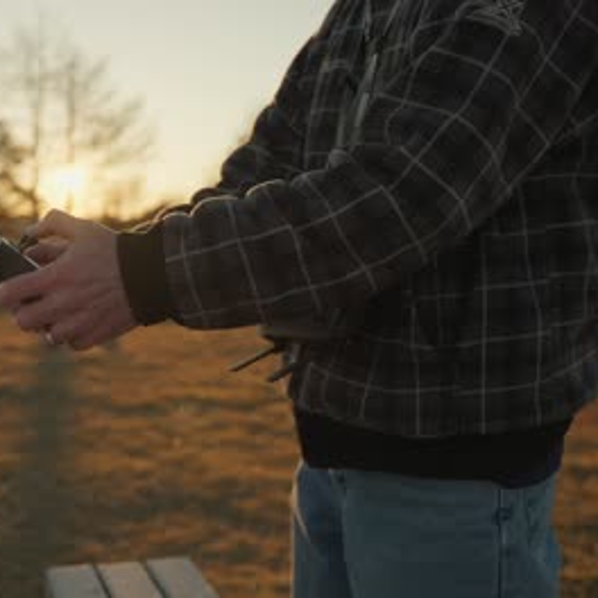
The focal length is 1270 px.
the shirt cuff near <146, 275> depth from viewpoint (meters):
1.29
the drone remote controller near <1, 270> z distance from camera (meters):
1.37
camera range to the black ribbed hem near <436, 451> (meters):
1.46
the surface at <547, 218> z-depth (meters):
1.42
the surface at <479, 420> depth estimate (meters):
1.43
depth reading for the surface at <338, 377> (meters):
1.52
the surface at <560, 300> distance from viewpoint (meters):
1.45
